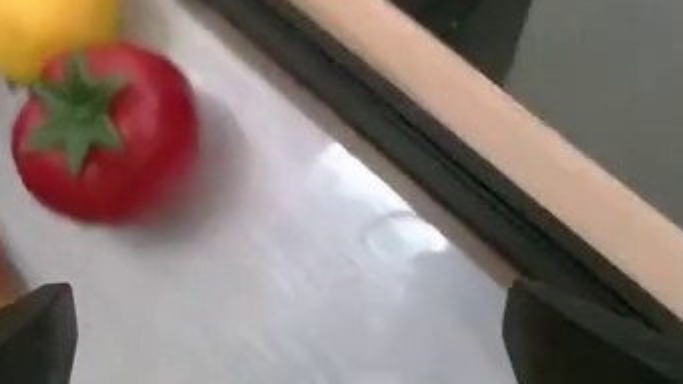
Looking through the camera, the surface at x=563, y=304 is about 10.2 centimetres away.
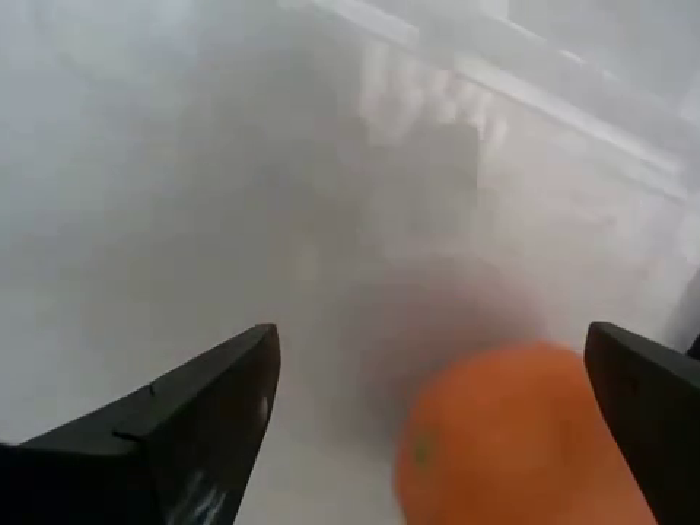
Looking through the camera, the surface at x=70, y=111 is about 12.3 centimetres away.
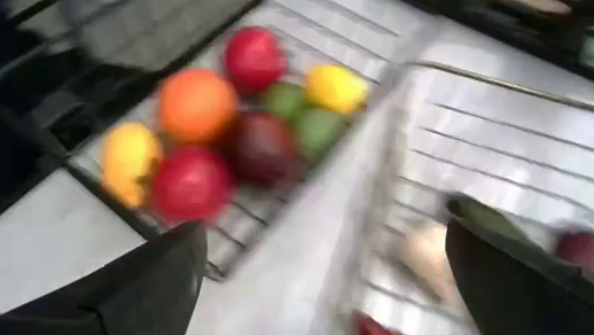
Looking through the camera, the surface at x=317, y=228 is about 33.8 centimetres away.
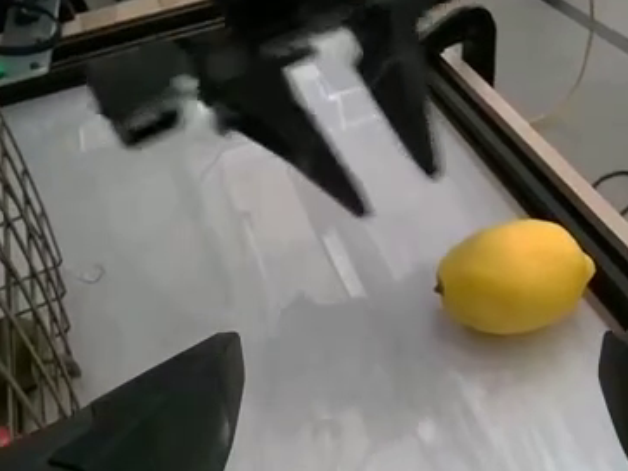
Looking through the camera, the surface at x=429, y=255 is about 31.1 centimetres away.
